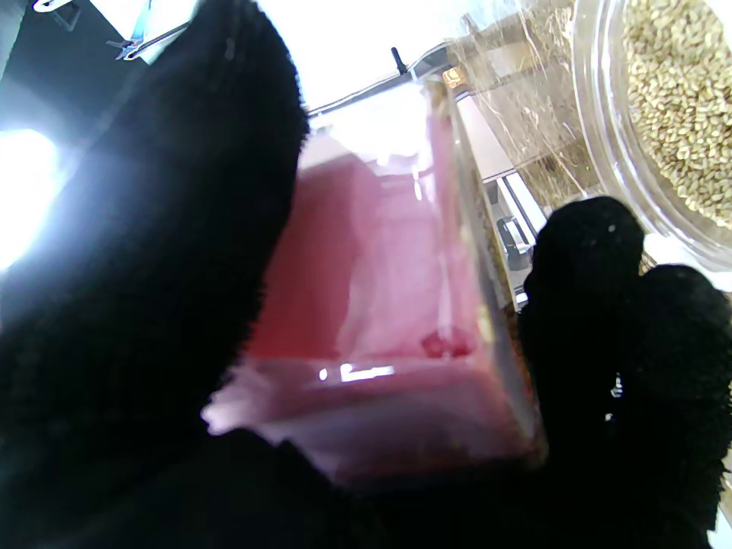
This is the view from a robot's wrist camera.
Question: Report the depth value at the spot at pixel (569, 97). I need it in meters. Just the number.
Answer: 0.338

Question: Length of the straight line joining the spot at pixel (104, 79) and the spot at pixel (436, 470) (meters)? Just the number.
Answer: 3.521

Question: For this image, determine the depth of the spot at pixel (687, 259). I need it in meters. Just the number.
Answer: 0.104

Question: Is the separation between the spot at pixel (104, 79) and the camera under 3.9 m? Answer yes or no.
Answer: Yes

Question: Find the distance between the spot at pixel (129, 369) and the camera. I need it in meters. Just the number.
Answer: 0.054

